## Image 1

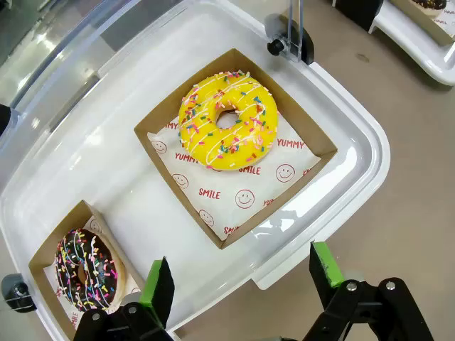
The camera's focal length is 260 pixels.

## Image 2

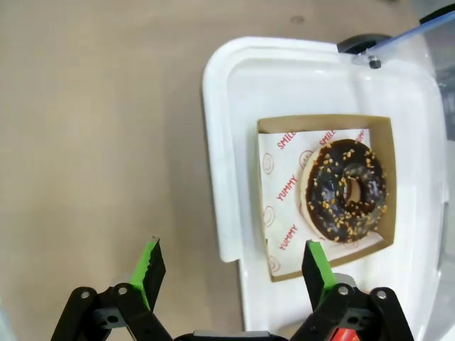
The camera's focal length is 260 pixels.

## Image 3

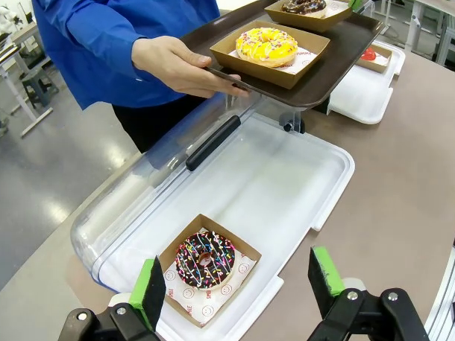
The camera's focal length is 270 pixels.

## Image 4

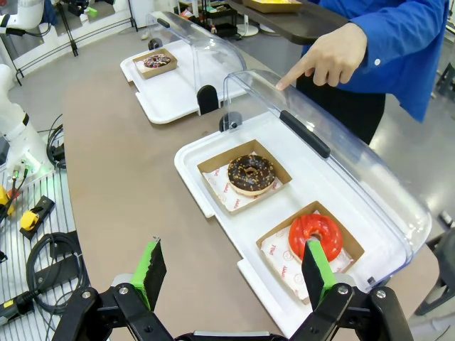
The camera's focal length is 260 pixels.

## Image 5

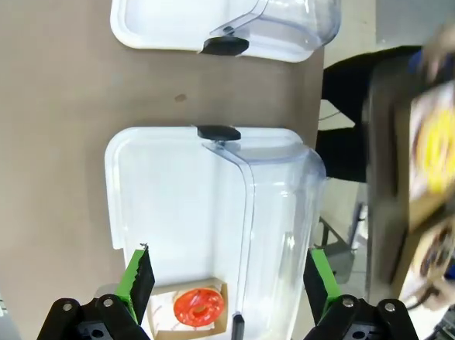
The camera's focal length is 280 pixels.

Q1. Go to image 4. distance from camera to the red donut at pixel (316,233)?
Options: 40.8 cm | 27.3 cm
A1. 40.8 cm

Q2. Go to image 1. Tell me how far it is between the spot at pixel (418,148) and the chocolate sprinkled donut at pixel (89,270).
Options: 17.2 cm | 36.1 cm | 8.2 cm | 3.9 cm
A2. 36.1 cm

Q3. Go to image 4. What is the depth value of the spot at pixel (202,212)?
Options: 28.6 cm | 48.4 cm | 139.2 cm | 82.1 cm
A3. 48.4 cm

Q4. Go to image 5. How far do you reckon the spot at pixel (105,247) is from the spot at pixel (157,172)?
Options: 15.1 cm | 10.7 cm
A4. 15.1 cm

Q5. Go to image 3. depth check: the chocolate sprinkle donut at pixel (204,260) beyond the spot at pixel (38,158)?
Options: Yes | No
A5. No

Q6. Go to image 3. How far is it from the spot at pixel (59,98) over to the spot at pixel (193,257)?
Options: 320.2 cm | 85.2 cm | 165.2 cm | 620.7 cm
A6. 320.2 cm

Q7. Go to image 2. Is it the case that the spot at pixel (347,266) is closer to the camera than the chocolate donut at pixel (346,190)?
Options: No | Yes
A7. No

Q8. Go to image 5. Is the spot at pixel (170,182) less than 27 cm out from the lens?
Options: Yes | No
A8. No

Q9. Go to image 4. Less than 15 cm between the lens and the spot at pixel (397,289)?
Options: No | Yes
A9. No

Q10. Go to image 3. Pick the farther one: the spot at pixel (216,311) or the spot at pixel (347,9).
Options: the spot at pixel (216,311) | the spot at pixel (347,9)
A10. the spot at pixel (347,9)

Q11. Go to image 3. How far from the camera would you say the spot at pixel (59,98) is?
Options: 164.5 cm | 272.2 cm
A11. 272.2 cm

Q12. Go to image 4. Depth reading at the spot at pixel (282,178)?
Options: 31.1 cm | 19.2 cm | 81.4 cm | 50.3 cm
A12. 50.3 cm

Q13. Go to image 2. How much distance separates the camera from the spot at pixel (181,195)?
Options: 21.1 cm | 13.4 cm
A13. 21.1 cm

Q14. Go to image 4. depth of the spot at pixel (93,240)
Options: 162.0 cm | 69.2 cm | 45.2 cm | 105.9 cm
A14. 45.2 cm

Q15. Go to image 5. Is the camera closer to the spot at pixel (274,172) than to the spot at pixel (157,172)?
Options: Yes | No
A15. Yes

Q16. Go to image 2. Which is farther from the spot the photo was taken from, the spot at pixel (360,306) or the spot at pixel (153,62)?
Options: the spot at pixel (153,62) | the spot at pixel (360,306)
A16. the spot at pixel (153,62)

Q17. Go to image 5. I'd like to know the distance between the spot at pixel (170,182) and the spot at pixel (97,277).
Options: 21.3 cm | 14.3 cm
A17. 21.3 cm

